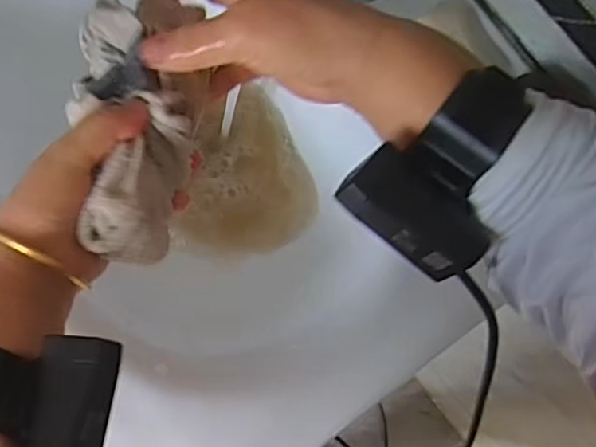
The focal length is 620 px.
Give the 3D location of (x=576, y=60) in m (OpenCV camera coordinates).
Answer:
(0.216, -0.126, 0.528)

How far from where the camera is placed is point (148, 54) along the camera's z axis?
32.2 cm

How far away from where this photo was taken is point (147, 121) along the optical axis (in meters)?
0.338

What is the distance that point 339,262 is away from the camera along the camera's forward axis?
544mm

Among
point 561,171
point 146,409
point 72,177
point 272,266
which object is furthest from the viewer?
point 272,266

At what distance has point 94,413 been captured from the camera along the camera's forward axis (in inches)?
10.73

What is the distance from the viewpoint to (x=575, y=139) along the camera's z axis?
290mm

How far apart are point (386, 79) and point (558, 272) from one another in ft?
0.391

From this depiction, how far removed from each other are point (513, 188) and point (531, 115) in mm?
33

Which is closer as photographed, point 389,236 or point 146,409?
point 389,236

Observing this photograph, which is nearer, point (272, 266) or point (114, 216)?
point (114, 216)

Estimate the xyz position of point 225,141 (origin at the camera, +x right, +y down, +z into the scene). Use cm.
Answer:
(-7.9, -8.4, 65.3)

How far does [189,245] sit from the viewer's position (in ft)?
2.021

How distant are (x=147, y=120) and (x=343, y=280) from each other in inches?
9.99

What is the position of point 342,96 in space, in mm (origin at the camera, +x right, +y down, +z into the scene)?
(21, -65, 335)

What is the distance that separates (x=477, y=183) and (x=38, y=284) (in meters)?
0.222

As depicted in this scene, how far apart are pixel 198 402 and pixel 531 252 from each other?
27.4 centimetres

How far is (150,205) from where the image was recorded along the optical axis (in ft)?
1.089

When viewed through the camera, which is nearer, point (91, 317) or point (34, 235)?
point (34, 235)

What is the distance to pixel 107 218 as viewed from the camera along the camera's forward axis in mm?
316

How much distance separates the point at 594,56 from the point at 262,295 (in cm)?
32.5

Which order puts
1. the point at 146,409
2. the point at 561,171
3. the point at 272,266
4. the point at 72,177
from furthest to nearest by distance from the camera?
1. the point at 272,266
2. the point at 146,409
3. the point at 72,177
4. the point at 561,171

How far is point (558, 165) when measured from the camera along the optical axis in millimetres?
289
